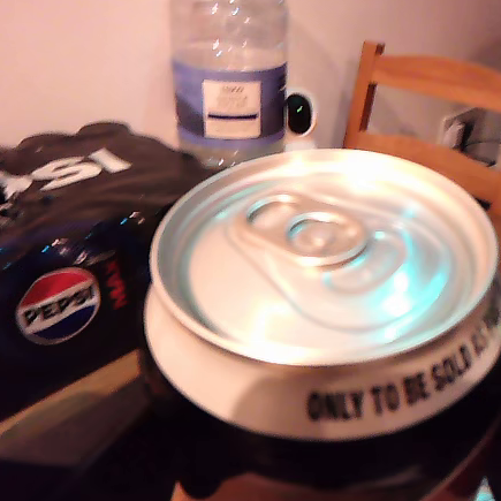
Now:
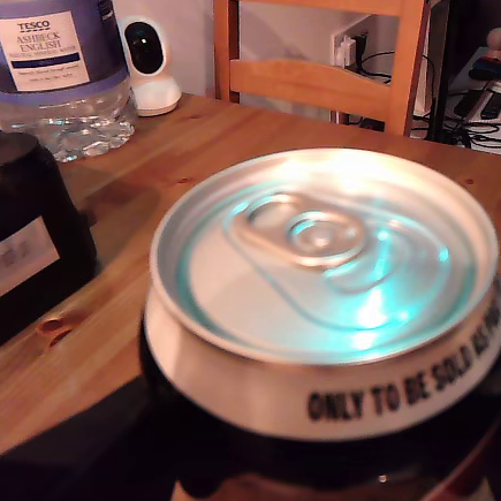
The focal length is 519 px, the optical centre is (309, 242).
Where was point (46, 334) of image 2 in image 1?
hidden
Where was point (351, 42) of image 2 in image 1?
[460, 127]
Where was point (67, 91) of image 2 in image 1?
[240, 141]
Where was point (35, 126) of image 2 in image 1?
[209, 163]
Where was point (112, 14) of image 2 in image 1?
[285, 87]
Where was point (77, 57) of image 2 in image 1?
[256, 117]
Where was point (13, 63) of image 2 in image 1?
[208, 116]
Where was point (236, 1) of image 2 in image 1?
[374, 85]
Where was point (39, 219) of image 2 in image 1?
hidden
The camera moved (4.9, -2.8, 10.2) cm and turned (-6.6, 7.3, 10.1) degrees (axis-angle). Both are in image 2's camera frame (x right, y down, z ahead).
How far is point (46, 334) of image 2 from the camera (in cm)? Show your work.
Same point in image 1: hidden, so can't triangulate
Estimated depth: about 38.2 cm
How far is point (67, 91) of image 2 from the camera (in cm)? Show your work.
Same point in image 1: (240, 141)
Lens distortion: small
Corrected for the turn = (240, 141) rotated by (6.6, -7.3, -10.1) degrees = (145, 94)
Parallax in x = 145 - 67 = 78 px
Pixels from centre = 145 - 309 = -164 px
Depth = (focal length * move right - pixels from centre * move ahead) / parallax = (519 * 4.9 - (-164) * 10.2) / 78 = (2543.1 - (-1672.8)) / 78 = 4215.9 / 78 = 54.0 cm
